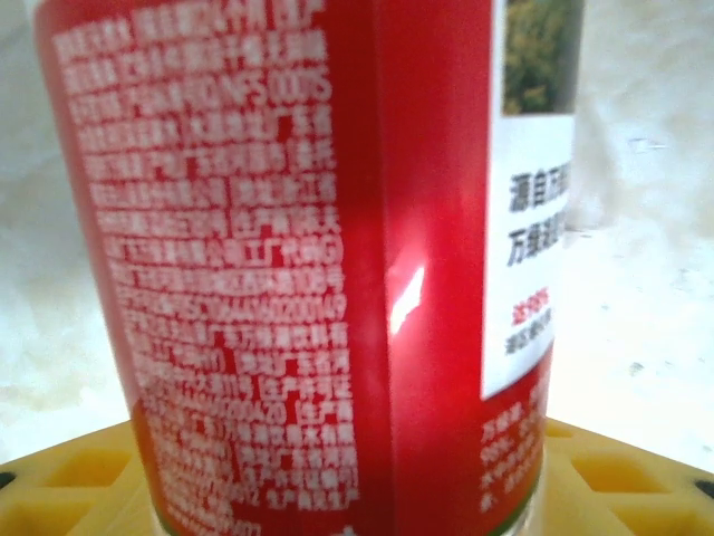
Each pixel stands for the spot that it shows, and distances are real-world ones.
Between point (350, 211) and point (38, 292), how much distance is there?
171mm

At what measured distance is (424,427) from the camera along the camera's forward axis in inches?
2.04

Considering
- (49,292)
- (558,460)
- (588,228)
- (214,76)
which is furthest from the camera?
(588,228)

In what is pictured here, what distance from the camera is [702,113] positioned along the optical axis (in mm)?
214

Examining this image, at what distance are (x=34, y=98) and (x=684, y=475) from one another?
8.46 inches

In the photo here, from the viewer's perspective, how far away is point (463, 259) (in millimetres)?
50

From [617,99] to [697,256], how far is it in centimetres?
9.1

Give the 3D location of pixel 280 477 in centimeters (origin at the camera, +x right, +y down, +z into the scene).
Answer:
(-0.8, 2.4, 5.2)

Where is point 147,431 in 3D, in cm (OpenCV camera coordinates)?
(-2.8, 2.2, 6.1)

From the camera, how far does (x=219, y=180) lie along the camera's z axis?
1.91 inches

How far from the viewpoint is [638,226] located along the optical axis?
0.700 ft

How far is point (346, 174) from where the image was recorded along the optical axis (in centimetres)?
4.6

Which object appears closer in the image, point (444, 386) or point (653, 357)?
point (444, 386)

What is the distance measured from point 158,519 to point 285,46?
6.8 centimetres

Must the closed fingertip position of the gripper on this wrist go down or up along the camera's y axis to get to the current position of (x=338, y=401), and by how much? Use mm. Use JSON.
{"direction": "up", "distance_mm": 19}

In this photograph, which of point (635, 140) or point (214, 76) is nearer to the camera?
point (214, 76)

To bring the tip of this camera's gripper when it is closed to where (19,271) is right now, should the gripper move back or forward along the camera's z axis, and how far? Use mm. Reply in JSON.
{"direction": "forward", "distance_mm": 72}

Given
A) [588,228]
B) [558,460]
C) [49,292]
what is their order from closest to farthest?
1. [558,460]
2. [49,292]
3. [588,228]

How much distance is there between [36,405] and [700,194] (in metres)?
0.32

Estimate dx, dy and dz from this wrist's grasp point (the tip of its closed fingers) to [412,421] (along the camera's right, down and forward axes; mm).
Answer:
(7, -17, -42)

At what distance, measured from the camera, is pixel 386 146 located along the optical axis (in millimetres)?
46

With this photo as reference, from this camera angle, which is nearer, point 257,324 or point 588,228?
point 257,324

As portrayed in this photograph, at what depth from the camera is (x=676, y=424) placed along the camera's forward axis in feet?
0.75

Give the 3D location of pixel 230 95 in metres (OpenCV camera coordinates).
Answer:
(-0.013, -0.019, 0.046)

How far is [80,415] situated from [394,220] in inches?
7.14

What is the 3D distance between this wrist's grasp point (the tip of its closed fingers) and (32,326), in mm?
145

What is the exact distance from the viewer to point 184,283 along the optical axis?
5.2 centimetres
